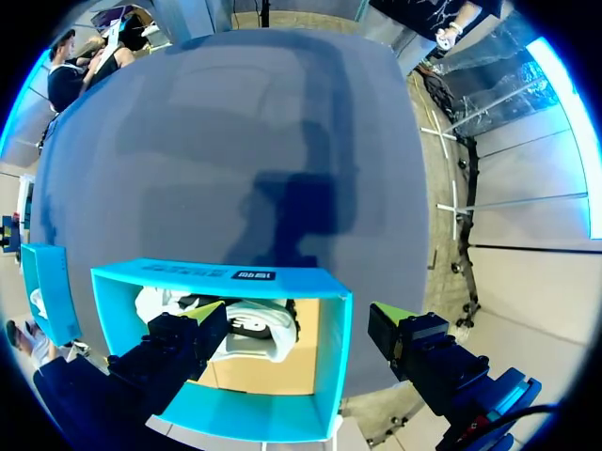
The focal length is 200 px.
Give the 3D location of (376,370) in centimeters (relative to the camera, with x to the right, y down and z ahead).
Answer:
(17.7, 32.5, 34.8)

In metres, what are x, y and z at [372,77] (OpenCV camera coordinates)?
(0.178, -0.375, 0.360)

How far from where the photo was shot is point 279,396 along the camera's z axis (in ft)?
1.03

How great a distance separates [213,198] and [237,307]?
191mm

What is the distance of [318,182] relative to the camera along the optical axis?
1.119 ft

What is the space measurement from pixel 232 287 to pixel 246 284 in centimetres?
2.2

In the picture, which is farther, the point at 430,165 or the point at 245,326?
the point at 430,165

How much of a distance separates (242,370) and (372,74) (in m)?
0.74

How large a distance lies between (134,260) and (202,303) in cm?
16.8

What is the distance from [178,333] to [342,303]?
0.18m

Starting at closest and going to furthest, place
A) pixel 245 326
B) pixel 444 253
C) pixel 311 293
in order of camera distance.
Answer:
pixel 311 293 → pixel 245 326 → pixel 444 253

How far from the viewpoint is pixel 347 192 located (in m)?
0.35

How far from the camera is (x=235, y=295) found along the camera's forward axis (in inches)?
7.43

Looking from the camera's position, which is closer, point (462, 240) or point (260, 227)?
point (260, 227)

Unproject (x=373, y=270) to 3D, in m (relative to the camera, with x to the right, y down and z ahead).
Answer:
(0.138, 0.076, 0.348)

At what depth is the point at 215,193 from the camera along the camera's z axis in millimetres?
325

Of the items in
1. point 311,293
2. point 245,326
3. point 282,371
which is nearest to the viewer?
point 311,293

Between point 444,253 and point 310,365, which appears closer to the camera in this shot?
point 310,365

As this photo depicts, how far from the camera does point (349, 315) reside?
7.76 inches

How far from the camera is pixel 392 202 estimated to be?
0.35 meters

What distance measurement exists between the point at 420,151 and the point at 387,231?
21.1 centimetres

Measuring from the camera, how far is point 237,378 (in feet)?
1.03

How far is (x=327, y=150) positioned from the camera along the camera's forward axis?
34.4cm
